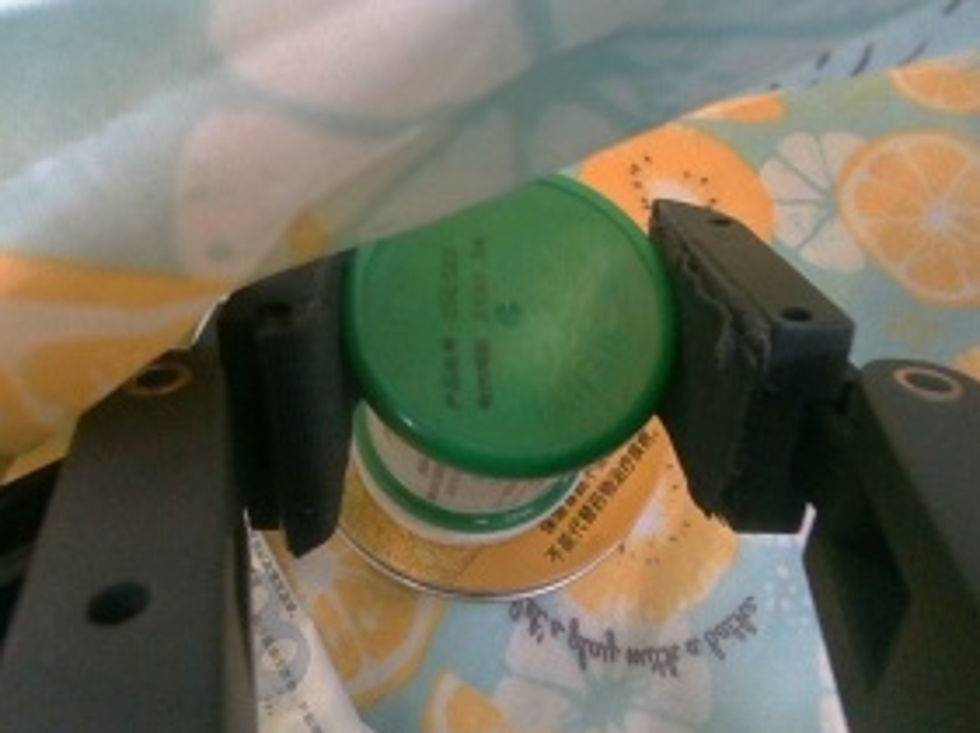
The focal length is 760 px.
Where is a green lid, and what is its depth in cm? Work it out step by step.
Location: (507, 315)
Opposite edges: (369, 396), (669, 283)
Apparent size = √((669 - 369)² + (396 - 283)²) = 321 px
Real size ≈ 3.5 cm
Distance = focal length × real size / apparent size = 760 × 3.5 / 321 = 8.3 cm
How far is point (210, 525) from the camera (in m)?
0.058
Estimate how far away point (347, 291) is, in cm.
8.3
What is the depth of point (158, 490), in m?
0.061
